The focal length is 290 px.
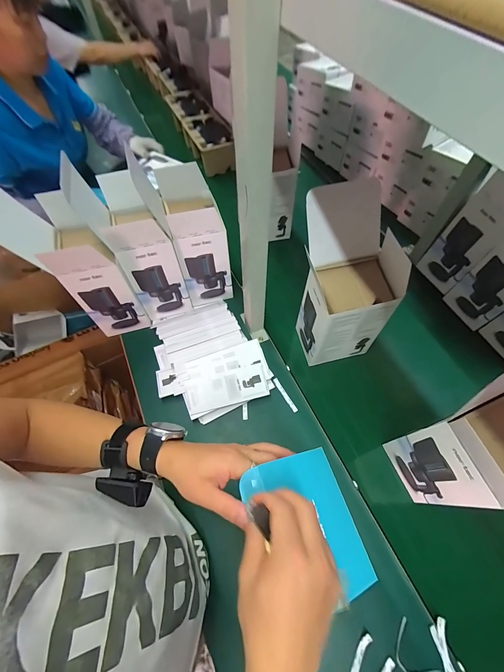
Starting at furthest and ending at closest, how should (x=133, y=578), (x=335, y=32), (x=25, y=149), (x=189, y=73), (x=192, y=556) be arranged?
(x=189, y=73) → (x=25, y=149) → (x=192, y=556) → (x=133, y=578) → (x=335, y=32)

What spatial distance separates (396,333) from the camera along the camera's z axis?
940mm

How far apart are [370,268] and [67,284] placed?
59.6cm

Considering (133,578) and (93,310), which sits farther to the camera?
(93,310)

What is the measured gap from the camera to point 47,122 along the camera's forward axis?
792 mm

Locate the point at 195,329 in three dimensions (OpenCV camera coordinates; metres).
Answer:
(-0.138, -0.015, 0.698)

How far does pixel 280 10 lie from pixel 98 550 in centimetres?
53.8

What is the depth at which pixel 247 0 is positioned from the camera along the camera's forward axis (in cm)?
23.5

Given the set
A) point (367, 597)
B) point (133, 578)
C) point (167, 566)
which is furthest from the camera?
point (367, 597)

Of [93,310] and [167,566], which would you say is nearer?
[167,566]

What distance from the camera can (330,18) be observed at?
0.253 metres

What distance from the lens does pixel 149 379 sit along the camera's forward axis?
0.683m

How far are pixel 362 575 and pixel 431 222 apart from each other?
803 millimetres

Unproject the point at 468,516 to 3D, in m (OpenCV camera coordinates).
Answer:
(0.719, 0.600, 0.957)

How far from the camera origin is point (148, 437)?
0.346 metres

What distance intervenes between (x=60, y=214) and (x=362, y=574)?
773mm

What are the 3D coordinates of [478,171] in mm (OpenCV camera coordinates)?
(482, -351, 614)

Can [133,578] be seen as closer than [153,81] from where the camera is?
Yes

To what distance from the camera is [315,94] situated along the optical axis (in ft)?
3.323

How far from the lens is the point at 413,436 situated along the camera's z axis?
0.503 m

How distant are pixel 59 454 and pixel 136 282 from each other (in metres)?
0.382

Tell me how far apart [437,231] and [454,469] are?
0.600 meters

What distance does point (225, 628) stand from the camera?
1.569 feet
